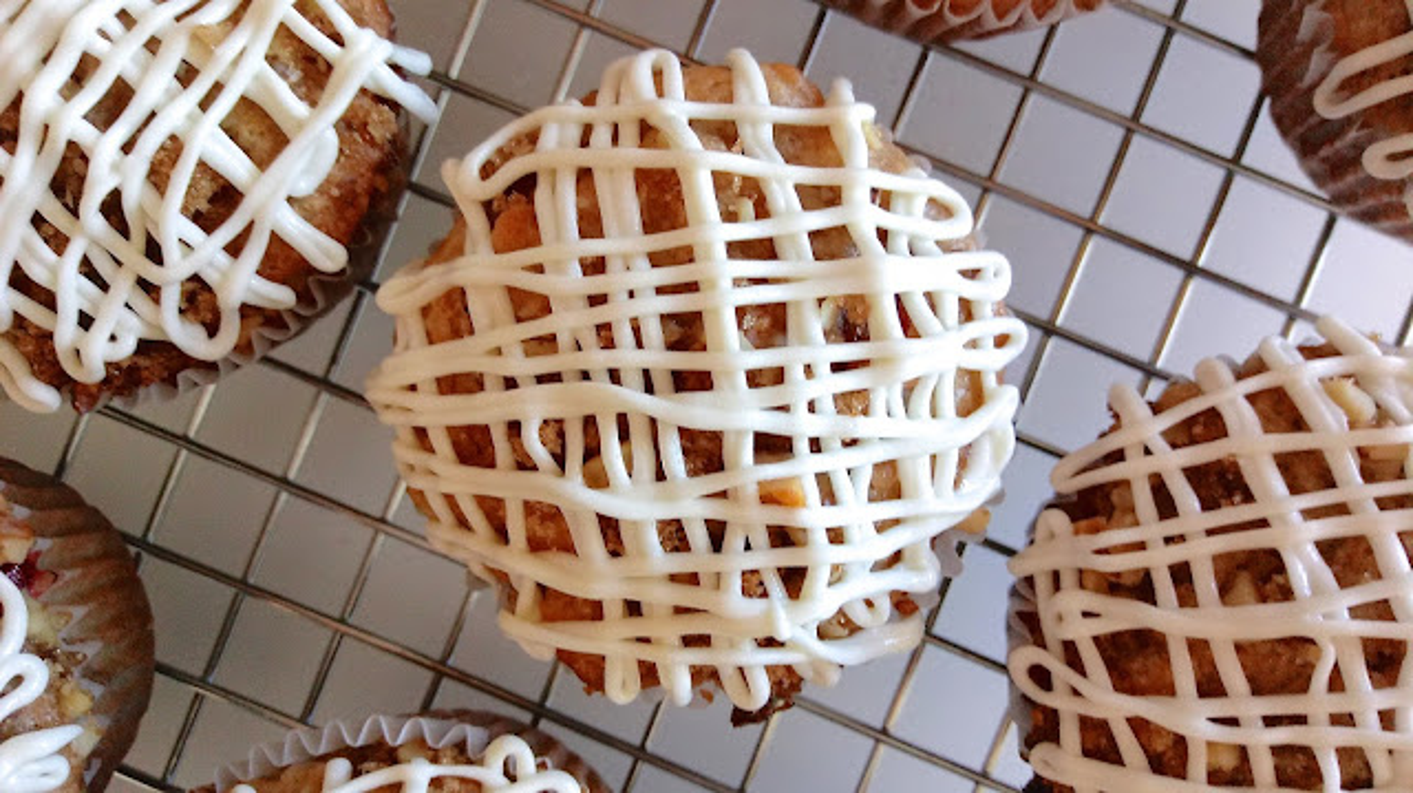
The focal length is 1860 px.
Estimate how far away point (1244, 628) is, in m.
0.205
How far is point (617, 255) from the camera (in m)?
0.203
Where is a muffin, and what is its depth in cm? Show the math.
Pixel: (700, 383)
Endpoints: (614, 65), (787, 701)
Size in the image = sqrt((787 - 614)**2 + (701 - 65)**2) = 659 px
True size ~ 7.3 cm
Distance = focal length * true size / size in the image = 1860 * 7.3 / 659 = 20.6 cm
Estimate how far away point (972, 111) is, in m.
0.271
